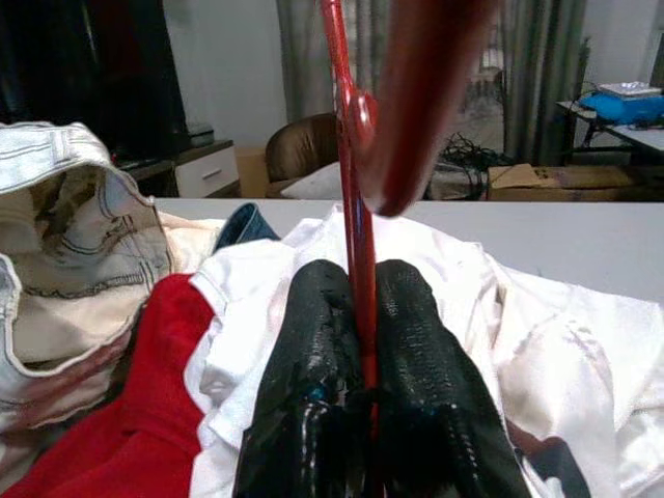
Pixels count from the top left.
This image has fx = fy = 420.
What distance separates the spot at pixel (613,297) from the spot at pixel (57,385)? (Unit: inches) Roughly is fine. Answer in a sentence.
In the real scene, the spot at pixel (613,297) and the spot at pixel (57,385) are separated by 17 in, point to point.
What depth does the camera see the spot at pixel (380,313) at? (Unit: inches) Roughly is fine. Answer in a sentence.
The depth of the spot at pixel (380,313) is 3 in.
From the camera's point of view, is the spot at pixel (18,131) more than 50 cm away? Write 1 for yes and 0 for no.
0
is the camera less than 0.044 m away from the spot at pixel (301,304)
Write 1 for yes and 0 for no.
0
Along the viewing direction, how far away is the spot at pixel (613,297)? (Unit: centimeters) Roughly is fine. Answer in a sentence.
The camera is separated from the spot at pixel (613,297) by 36 cm.
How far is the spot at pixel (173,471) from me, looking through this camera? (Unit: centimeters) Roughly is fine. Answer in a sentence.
The depth of the spot at pixel (173,471) is 21 cm.
